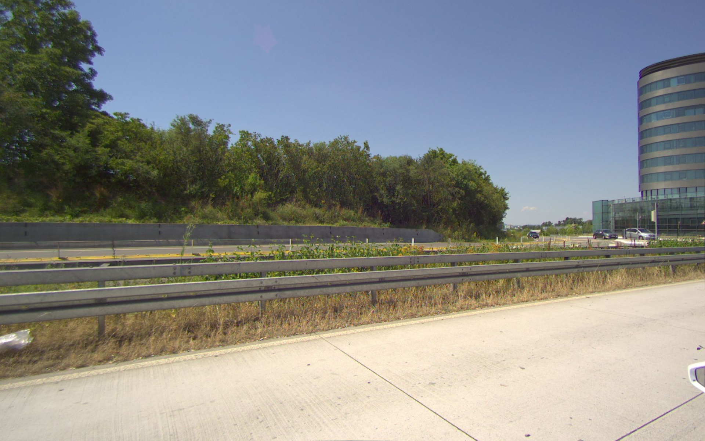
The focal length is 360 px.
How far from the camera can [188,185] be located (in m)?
21.1

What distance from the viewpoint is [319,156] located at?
27155 millimetres

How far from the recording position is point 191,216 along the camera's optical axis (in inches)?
766

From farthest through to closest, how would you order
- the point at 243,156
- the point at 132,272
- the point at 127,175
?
the point at 243,156, the point at 127,175, the point at 132,272

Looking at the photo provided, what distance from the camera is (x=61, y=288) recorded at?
5049 millimetres

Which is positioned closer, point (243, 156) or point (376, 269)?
point (376, 269)

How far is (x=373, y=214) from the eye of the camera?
96.3 ft

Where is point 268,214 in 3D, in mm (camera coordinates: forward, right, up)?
(22319, -5344, 487)

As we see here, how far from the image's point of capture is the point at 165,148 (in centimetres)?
2108

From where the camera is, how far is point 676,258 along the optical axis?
1193 cm

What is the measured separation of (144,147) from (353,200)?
15.0 meters

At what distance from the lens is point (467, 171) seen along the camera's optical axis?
130 feet

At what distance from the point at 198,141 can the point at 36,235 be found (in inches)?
363

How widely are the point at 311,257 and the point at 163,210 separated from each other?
51.7ft

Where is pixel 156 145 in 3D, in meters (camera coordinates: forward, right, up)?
(19.81, -10.89, 4.08)

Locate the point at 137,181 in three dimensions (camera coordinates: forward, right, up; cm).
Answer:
(2049, -1236, 228)

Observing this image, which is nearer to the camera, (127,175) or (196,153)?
(127,175)

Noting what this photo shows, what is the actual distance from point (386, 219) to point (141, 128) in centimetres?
1748

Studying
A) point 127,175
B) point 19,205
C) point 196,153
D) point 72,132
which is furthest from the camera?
point 196,153

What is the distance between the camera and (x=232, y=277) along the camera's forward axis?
5.90 meters

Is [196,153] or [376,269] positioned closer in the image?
[376,269]

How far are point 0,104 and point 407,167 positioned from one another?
2688cm

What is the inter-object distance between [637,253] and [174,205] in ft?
68.3
